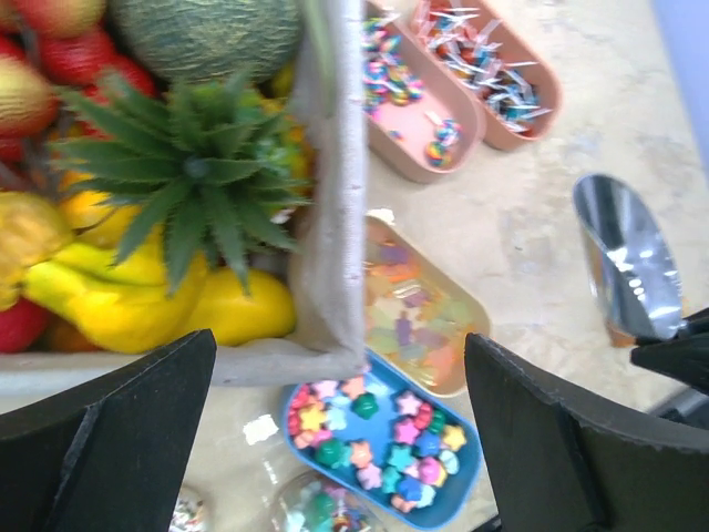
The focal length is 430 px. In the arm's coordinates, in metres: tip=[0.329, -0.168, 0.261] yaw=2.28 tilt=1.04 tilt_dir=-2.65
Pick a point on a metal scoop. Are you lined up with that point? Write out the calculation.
Metal scoop: at (636, 287)
Where the gripper would land if it went straight down: (281, 339)
Error right in the image ≈ 0.187 m
Error up in the image ≈ 0.029 m
Image right, in the arm's axes = (cos(yaw), sin(yaw)) = (cos(2.28), sin(2.28)) = (-0.651, 0.759)
Image up, in the arm's axes = (-sin(yaw), cos(yaw)) = (-0.759, -0.651)
Move = error right · image right + error up · image up = 0.187 · (-0.651, 0.759) + 0.029 · (-0.759, -0.651) = (-0.144, 0.123) m
Target = tip + move = (0.329, -0.168) + (-0.144, 0.123) = (0.185, -0.045) m
Length of the move = √((-0.144)² + 0.123²) = 0.189 m
Lined up (within 0.02 m)? 0.189 ≥ 0.02, so no
